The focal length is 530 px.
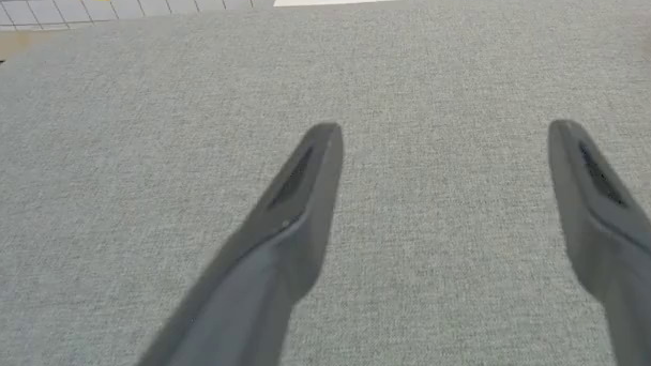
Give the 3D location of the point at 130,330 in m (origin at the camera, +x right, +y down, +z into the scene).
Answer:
(-0.077, 0.058, 0.238)

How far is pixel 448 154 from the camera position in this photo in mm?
266

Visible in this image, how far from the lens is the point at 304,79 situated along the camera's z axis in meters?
0.333

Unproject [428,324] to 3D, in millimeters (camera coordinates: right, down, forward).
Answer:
(40, 55, 211)

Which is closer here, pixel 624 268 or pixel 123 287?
pixel 624 268

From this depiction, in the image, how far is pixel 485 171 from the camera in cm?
25.4

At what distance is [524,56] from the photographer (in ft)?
1.036

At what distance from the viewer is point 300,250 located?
91mm

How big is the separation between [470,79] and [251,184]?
0.142 meters

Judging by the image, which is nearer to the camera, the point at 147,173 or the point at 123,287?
the point at 123,287

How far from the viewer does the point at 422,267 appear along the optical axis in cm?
22.7

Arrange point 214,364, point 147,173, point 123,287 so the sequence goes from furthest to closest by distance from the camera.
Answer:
point 147,173, point 123,287, point 214,364

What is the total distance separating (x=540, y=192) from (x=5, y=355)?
236mm

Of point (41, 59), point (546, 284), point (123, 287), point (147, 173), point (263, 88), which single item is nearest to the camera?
point (546, 284)

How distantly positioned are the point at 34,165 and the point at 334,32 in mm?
199

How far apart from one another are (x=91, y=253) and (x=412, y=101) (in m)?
0.177

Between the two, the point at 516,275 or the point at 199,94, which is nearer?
the point at 516,275

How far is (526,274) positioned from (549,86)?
0.131 metres

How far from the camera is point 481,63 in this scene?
0.317 m

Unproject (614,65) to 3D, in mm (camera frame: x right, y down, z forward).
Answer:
(178, -71, 295)

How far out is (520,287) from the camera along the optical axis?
0.212m

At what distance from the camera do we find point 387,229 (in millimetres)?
243

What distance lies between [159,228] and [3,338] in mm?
72
